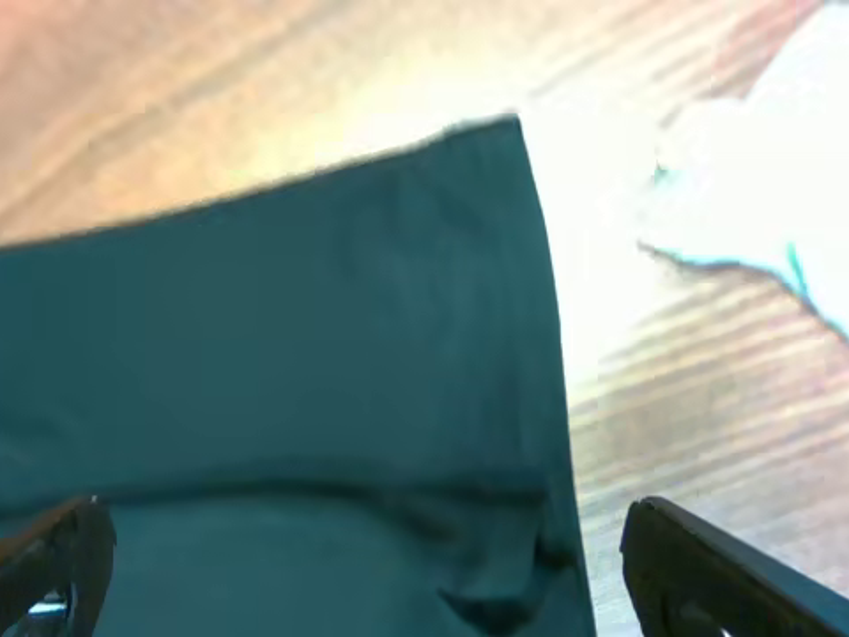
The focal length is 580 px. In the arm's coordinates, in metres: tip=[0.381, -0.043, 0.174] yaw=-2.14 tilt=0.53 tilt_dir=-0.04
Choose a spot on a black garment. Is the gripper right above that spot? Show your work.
Black garment: at (259, 363)
Spot straight below the gripper: (478, 400)
Error right in the picture ≈ -0.115 m
Error up in the picture ≈ 0.014 m
Picture right, in the arm's axes = (cos(yaw), sin(yaw)) = (cos(-2.14), sin(-2.14)) = (-0.539, -0.842)
Picture up, in the arm's axes = (-sin(yaw), cos(yaw)) = (0.842, -0.539)
Move = error right × picture right + error up × picture up = -0.115 × (-0.539, -0.842) + 0.014 × (0.842, -0.539) = (0.074, 0.089) m
New position = tip + move = (0.381, -0.043) + (0.074, 0.089) = (0.455, 0.046) m
Distance to move = √(0.074² + 0.089²) = 0.116 m
Lined up (within 0.02 m)? 0.116 ≥ 0.02, so no
